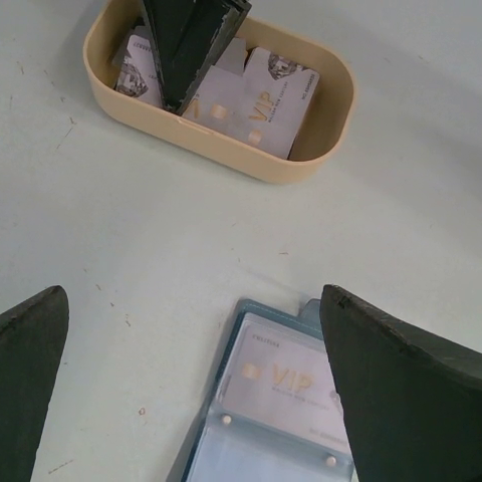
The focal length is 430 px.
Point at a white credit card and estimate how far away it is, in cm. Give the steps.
Location: (279, 392)
Edge pixels: (281, 430), (311, 347)
Apparent size = sqrt((311 - 281)**2 + (430 - 347)**2) = 88 px
True size ~ 5.5 cm
Distance from the camera = focal length * true size / apparent size = 430 * 5.5 / 88 = 26.9 cm
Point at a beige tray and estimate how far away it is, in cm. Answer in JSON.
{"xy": [324, 126], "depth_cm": 31.8}
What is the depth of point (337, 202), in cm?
32.6
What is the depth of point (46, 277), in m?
0.291
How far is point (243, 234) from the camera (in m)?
0.312
